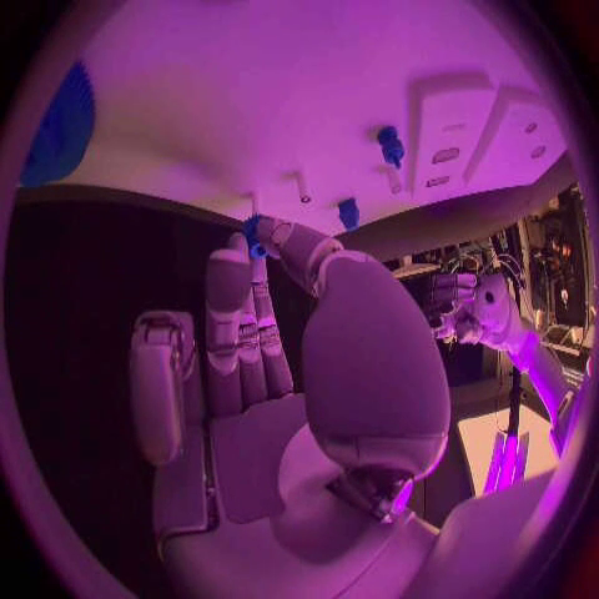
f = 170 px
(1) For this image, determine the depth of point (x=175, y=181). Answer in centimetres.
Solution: 8.7 centimetres
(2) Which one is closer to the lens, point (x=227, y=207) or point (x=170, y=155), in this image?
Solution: Point (x=170, y=155)
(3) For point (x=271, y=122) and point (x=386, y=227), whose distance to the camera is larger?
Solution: Point (x=386, y=227)
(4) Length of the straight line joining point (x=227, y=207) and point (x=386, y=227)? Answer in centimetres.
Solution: 23.6 centimetres
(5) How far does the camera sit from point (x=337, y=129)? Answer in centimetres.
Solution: 7.7 centimetres
